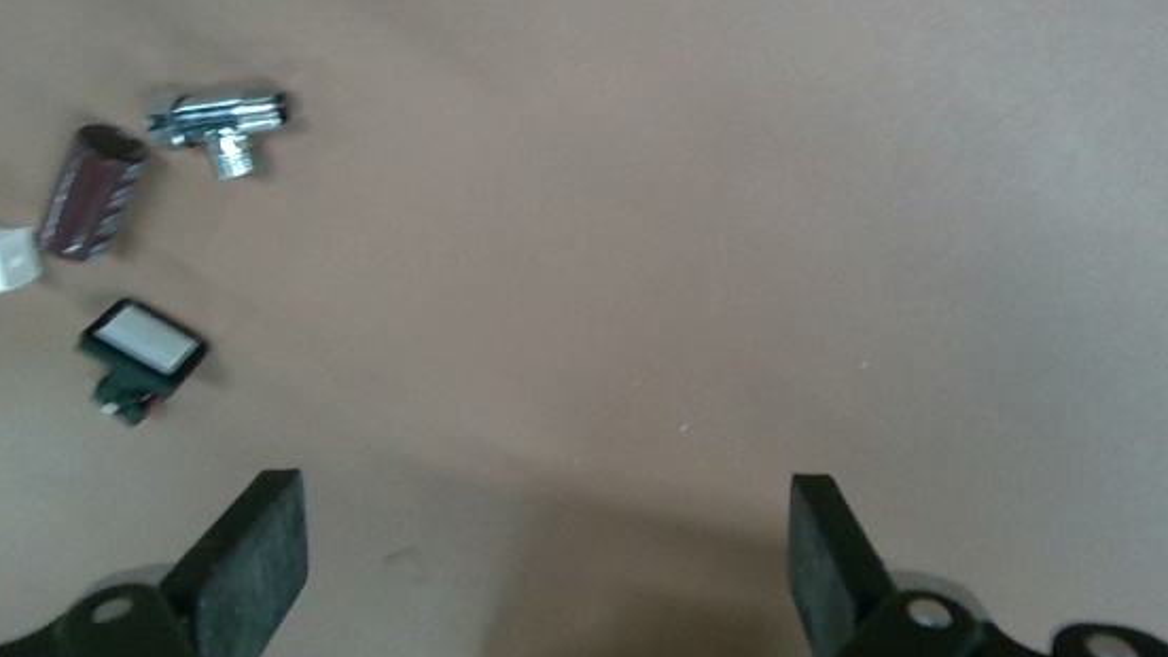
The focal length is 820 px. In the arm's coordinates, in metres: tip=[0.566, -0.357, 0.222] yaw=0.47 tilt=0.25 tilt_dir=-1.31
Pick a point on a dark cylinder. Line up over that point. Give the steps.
Dark cylinder: at (104, 162)
Going straight down, the gripper lands at: (600, 183)
Offset right in the image ≈ -0.220 m
Offset up in the image ≈ 0.017 m
Image right, in the arm's axes = (cos(yaw), sin(yaw)) = (cos(0.47), sin(0.47)) = (0.892, 0.453)
Image up, in the arm's axes = (-sin(yaw), cos(yaw)) = (-0.453, 0.892)
Move = offset right × image right + offset up × image up = -0.220 × (0.892, 0.453) + 0.017 × (-0.453, 0.892) = (-0.204, -0.084) m
New position = tip + move = (0.566, -0.357) + (-0.204, -0.084) = (0.362, -0.441) m
Length of the move = √((-0.204)² + (-0.084)²) = 0.221 m
Lined up to begin with (within 0.02 m)? 0.221 ≥ 0.02, so no
